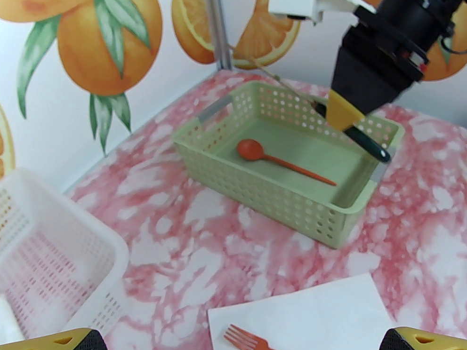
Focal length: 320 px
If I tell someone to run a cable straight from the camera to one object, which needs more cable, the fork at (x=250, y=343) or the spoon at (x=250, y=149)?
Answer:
the spoon
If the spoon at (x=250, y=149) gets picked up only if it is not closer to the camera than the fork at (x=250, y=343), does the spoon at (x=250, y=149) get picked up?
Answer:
yes
